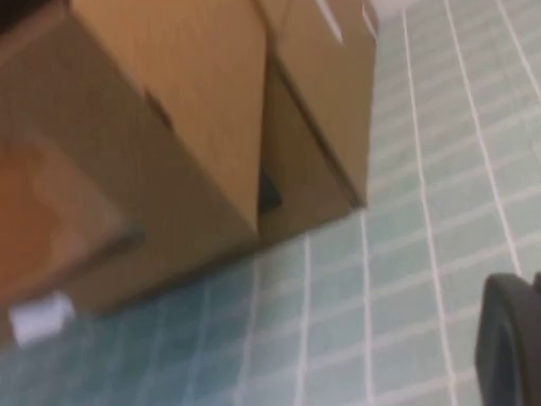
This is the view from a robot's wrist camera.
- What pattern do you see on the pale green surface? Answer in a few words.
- A grid of white lines
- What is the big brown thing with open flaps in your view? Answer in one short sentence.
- It looks like an open cardboard box.
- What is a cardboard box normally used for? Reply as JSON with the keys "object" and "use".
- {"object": "cardboard box", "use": "storing or carrying things"}
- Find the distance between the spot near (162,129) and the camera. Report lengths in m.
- It's 0.263 m away.
